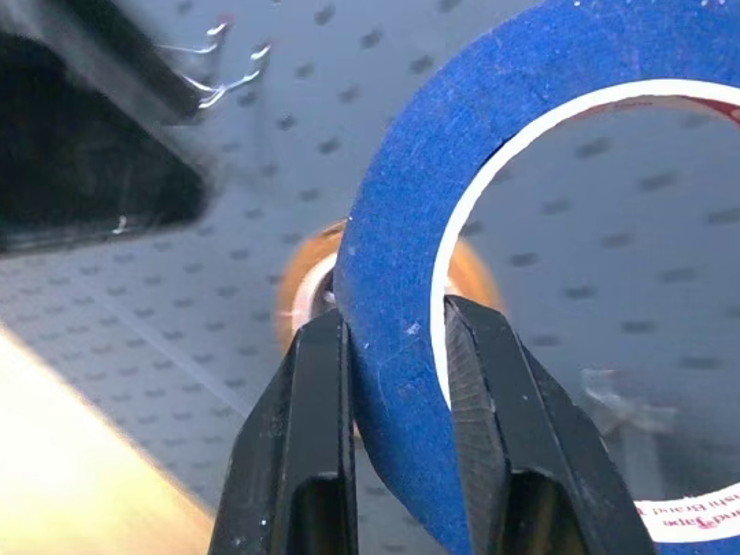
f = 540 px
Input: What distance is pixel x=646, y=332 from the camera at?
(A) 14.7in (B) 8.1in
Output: (B)
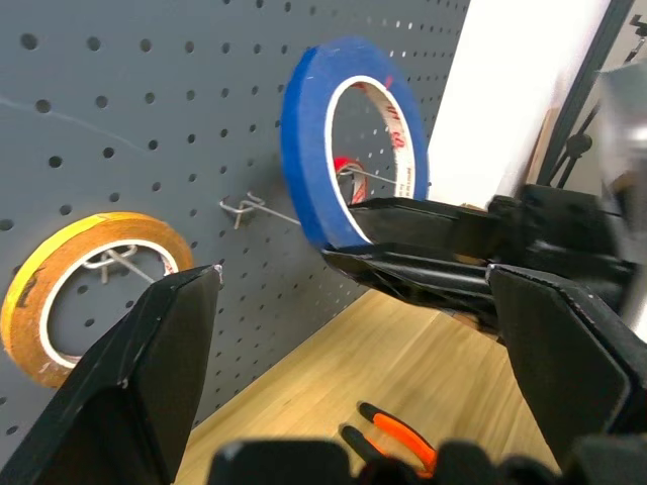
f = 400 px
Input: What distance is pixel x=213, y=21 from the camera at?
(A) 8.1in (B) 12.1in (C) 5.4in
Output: (A)
